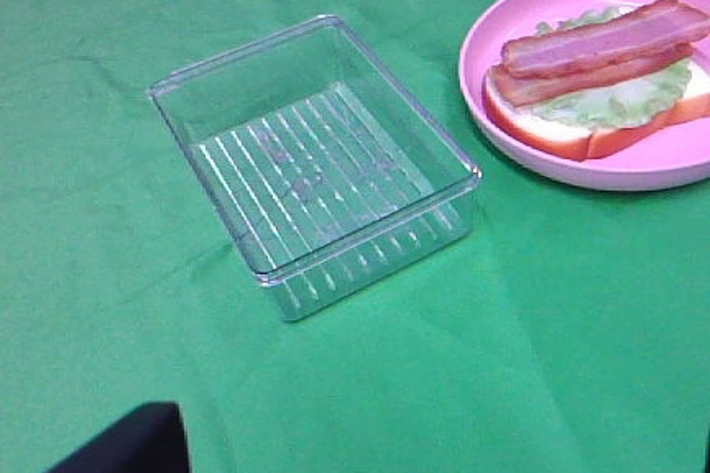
How far away from the viewer does the bacon at x=664, y=23 sit? Answer in mm. Just the number.
528
How much length does the bacon at x=664, y=23 have? Answer in mm. Just the number.
136
